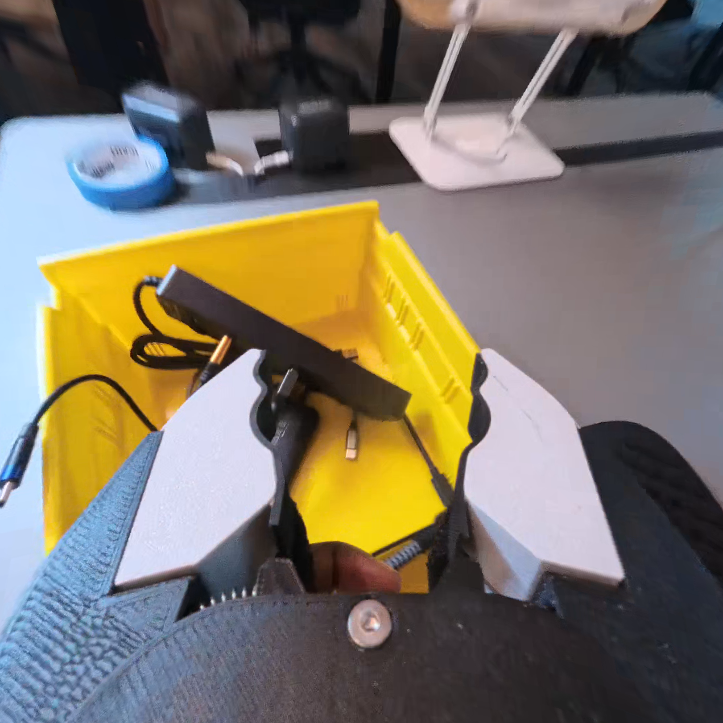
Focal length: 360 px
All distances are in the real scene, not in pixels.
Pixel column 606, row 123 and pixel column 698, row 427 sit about 23 inches from each other.
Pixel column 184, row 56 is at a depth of 83 inches.
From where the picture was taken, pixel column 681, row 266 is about 17 inches away.
